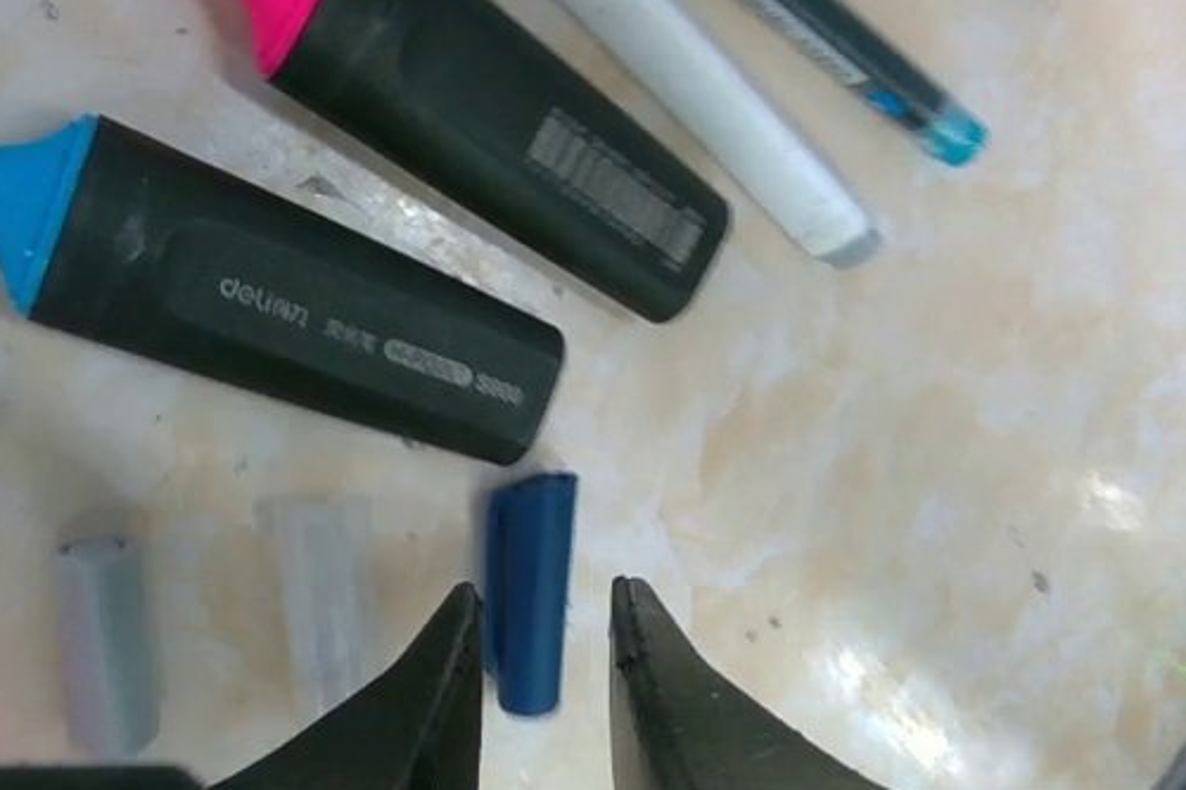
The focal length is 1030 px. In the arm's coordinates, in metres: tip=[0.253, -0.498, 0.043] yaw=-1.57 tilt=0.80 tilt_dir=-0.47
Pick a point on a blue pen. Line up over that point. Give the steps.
Blue pen: at (895, 79)
Spot straight below the gripper: (500, 570)
Gap right in the image ≈ 0.074 m
Gap up in the image ≈ 0.082 m
Image right, in the arm's axes = (cos(yaw), sin(yaw)) = (cos(-1.57), sin(-1.57)) = (0.001, -1.000)
Image up, in the arm's axes = (-sin(yaw), cos(yaw)) = (1.000, 0.001)
Move = gap right × image right + gap up × image up = 0.074 × (0.001, -1.000) + 0.082 × (1.000, 0.001) = (0.082, -0.074) m
Goal = tip + move = (0.253, -0.498) + (0.082, -0.074) = (0.335, -0.572) m
Distance to move = √(0.082² + (-0.074)²) = 0.110 m
Lined up before moving (within 0.02 m)? 0.110 ≥ 0.02, so no
